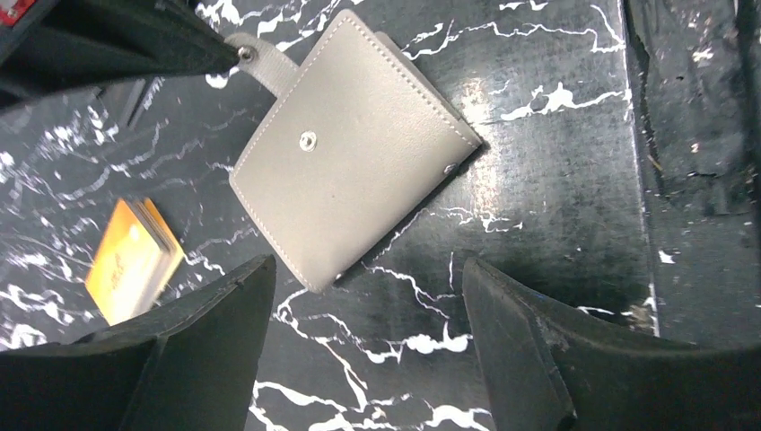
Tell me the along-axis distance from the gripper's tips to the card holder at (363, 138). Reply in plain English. 1.9 in in the pointing direction.
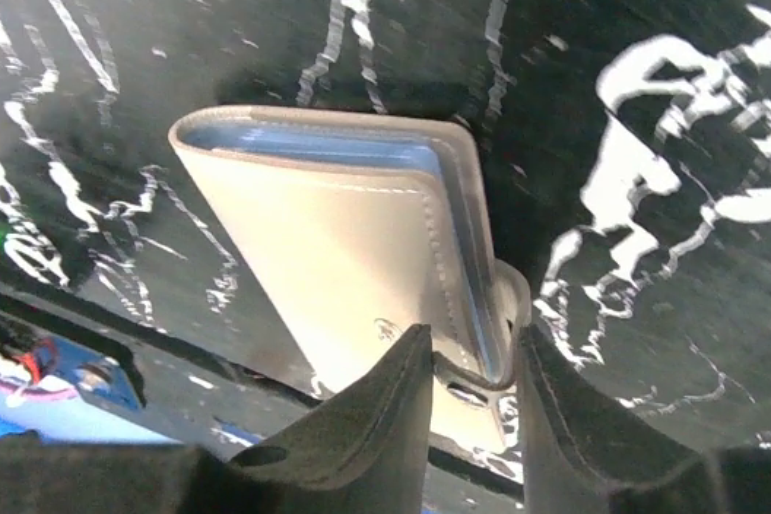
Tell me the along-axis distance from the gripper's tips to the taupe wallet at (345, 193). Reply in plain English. 0.7 in in the pointing direction.
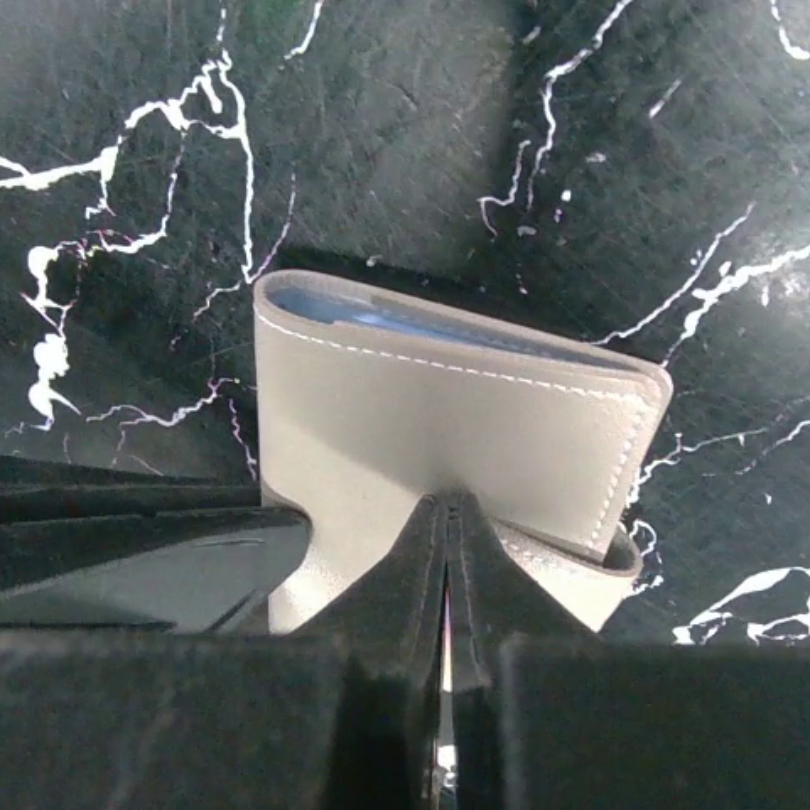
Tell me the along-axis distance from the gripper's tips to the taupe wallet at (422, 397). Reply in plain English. 0.4 in in the pointing direction.
